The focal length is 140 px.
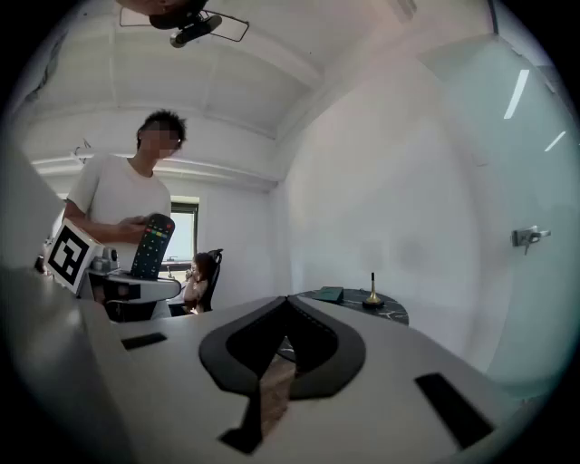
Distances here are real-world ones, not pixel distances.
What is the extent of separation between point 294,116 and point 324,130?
38.47 inches

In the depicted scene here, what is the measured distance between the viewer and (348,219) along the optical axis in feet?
3.430

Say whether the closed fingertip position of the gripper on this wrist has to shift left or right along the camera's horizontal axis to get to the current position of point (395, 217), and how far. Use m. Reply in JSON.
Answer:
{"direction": "right", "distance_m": 0.680}

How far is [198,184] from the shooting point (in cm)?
158.6

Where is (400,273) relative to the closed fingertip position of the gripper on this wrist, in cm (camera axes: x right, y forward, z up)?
(70.3, 61.1, -21.5)

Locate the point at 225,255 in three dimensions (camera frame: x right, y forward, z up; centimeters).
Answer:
(-86.7, 169.3, -31.5)

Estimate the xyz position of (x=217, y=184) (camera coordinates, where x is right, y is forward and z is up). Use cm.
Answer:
(-102.1, 173.2, 65.8)

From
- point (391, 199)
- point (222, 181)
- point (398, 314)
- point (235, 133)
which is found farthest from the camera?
point (235, 133)

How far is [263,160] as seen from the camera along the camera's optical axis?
210.2 centimetres

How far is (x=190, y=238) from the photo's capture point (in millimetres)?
1780

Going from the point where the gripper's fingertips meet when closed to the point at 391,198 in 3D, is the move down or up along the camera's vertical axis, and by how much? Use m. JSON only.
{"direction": "up", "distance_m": 0.272}

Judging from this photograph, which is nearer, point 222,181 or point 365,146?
point 365,146

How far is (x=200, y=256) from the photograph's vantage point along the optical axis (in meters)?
1.207

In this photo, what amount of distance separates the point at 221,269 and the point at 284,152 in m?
1.833

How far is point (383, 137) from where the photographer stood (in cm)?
75.3

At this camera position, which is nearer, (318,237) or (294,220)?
(318,237)

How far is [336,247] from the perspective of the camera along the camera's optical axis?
1.136m

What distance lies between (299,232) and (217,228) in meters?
1.077

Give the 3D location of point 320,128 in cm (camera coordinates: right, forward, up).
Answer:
(31.5, 124.4, 110.2)

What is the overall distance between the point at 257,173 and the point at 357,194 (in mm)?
1214

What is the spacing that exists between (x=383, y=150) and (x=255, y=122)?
7.477 feet

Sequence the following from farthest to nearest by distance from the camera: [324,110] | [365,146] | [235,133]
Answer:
[235,133] → [324,110] → [365,146]

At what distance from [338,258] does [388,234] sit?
0.456 meters

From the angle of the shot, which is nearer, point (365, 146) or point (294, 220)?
point (365, 146)

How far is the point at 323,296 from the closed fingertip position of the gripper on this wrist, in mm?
749

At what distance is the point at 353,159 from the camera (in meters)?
0.978

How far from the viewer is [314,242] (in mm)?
1349
